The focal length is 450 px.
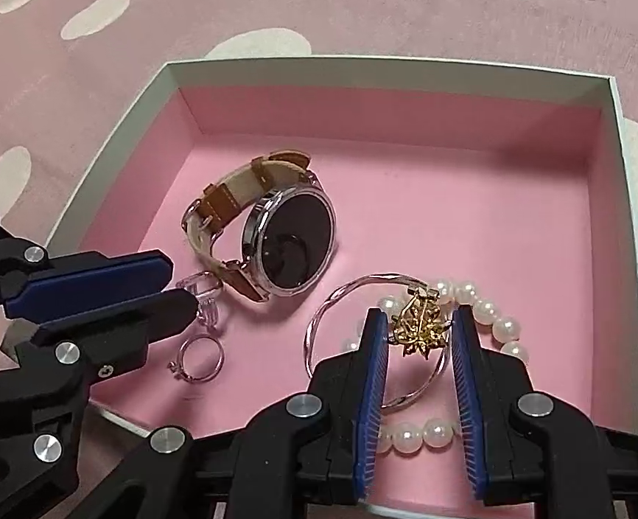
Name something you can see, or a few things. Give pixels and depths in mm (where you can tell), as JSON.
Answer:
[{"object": "silver ring", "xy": [199, 359]}, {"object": "brown-strap watch", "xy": [269, 231], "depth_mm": 150}, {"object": "clear ring", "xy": [205, 293]}, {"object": "silver bangle", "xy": [312, 328]}, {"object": "gold brooch", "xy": [418, 319], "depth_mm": 127}]

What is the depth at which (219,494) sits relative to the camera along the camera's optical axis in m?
0.07

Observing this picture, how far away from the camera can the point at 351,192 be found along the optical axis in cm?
19.0

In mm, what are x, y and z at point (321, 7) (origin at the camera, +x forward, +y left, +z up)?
(265, 5, 163)

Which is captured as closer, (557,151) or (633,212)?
(633,212)

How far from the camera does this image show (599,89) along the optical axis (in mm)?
133

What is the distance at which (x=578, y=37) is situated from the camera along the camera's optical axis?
20.3 centimetres

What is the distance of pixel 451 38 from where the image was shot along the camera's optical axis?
0.23m

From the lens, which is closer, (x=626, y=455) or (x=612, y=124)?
(x=626, y=455)

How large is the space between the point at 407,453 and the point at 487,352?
56 millimetres

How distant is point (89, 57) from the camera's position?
28.6 cm

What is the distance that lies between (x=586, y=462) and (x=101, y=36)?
15.15 inches

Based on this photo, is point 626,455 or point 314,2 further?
point 314,2

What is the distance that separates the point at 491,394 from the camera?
84 mm

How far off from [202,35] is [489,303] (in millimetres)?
248

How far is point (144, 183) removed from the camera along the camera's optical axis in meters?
0.20

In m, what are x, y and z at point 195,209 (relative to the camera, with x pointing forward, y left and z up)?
(0.185, 0.052, 0.020)

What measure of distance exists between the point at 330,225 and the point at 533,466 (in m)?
0.12
